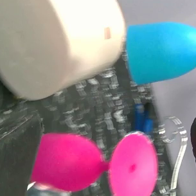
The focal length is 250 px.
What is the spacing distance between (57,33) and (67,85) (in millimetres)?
101

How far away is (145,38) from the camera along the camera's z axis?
316 millimetres

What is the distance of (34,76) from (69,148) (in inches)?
7.60

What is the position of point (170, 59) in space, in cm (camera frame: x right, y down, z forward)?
(9.2, -4.9, 31.0)

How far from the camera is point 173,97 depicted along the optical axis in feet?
3.219

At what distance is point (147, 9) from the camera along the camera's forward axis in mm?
840

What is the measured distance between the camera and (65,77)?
0.433 m

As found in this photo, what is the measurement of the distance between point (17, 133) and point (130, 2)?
29.35 inches

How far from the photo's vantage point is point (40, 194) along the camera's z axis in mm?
525

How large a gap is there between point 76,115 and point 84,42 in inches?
11.53

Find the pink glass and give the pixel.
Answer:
[67, 159]

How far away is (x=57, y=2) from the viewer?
1.294 ft

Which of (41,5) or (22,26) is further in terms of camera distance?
(22,26)

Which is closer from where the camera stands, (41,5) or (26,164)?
(26,164)

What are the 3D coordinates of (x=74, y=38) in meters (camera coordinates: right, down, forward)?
(-0.038, -0.096, 0.408)

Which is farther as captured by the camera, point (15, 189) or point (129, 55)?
point (129, 55)

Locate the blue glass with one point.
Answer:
[163, 51]

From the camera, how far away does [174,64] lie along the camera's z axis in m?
0.313

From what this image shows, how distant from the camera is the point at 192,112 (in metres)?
0.925
